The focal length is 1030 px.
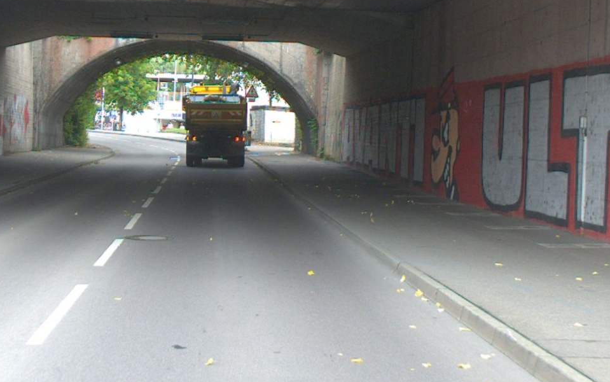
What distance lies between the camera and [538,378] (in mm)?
6956

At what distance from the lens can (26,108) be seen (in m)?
47.2

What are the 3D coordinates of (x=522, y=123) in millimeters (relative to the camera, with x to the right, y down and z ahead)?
(3980, -1197, 19179)

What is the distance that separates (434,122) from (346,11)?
15.0 ft

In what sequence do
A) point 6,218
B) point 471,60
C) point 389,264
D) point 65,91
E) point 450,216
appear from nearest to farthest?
point 389,264
point 6,218
point 450,216
point 471,60
point 65,91

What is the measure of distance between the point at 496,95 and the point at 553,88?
3.44 m

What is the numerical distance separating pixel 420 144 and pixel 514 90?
826 centimetres

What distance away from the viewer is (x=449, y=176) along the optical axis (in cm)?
2456

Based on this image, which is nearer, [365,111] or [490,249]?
[490,249]

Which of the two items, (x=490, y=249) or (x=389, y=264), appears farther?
(x=490, y=249)

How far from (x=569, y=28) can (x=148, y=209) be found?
886 cm

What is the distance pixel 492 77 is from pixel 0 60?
24378 millimetres

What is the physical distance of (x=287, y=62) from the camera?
51.2m

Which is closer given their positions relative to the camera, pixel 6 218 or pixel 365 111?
pixel 6 218

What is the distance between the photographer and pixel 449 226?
1716cm

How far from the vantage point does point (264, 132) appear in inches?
3088

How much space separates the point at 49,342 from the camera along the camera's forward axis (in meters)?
7.71

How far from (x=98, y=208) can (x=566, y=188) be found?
909 cm

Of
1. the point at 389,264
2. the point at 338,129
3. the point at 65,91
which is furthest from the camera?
the point at 65,91

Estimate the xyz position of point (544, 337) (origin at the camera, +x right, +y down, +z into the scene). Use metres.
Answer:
(1.73, 1.01, 7.69)

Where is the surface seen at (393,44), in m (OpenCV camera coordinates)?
(2.77, -4.40, 32.41)

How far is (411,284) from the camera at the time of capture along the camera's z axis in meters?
11.4

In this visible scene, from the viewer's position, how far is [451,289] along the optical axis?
10.1m
